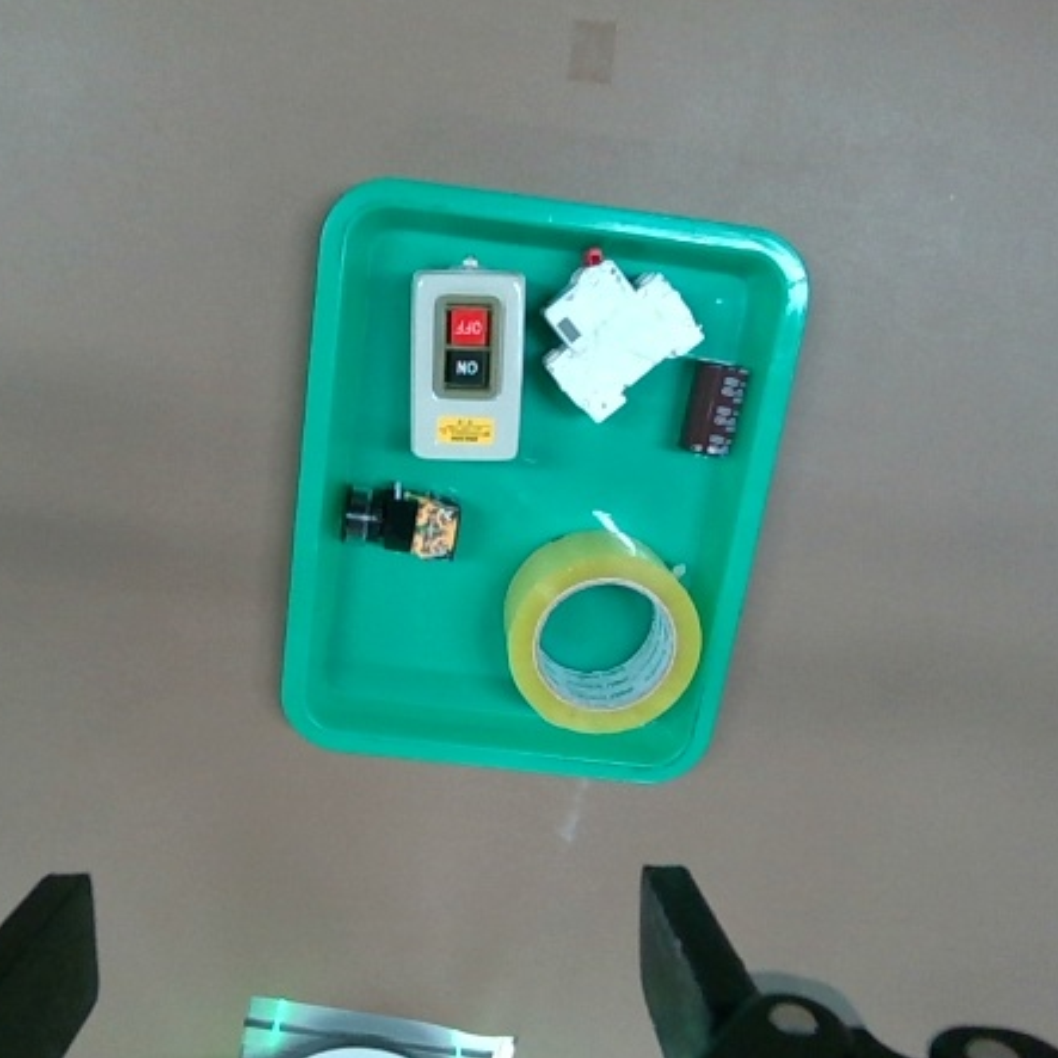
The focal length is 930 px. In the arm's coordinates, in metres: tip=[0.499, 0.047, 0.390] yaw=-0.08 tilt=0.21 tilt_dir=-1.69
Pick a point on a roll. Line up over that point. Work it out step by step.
Roll: at (610, 700)
Where the gripper would land: (415, 461)
Error right in the image ≈ 0.111 m
Error up in the image ≈ -0.148 m
Image right, in the arm's axes = (cos(yaw), sin(yaw)) = (cos(-0.08), sin(-0.08)) = (0.997, -0.080)
Image up, in the arm's axes = (-sin(yaw), cos(yaw)) = (0.080, 0.997)
Move = error right * image right + error up * image up = 0.111 * (0.997, -0.080) + (-0.148) * (0.080, 0.997) = (0.099, -0.156) m
New position = tip + move = (0.499, 0.047) + (0.099, -0.156) = (0.598, -0.109) m
Length of the move = sqrt(0.099^2 + (-0.156)^2) = 0.185 m
Lined up already (within 0.02 m)? 0.185 >= 0.02, so no
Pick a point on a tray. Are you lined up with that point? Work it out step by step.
Tray: at (392, 636)
Where the gripper would land: (415, 461)
Error right in the image ≈ -0.018 m
Error up in the image ≈ -0.121 m
Image right, in the arm's axes = (cos(yaw), sin(yaw)) = (cos(-0.08), sin(-0.08)) = (0.997, -0.080)
Image up, in the arm's axes = (-sin(yaw), cos(yaw)) = (0.080, 0.997)
Move = error right * image right + error up * image up = -0.018 * (0.997, -0.080) + (-0.121) * (0.080, 0.997) = (-0.028, -0.119) m
New position = tip + move = (0.499, 0.047) + (-0.028, -0.119) = (0.471, -0.072) m
Length of the move = sqrt((-0.028)^2 + (-0.119)^2) = 0.122 m
Lined up (within 0.02 m)? 0.122 >= 0.02, so no
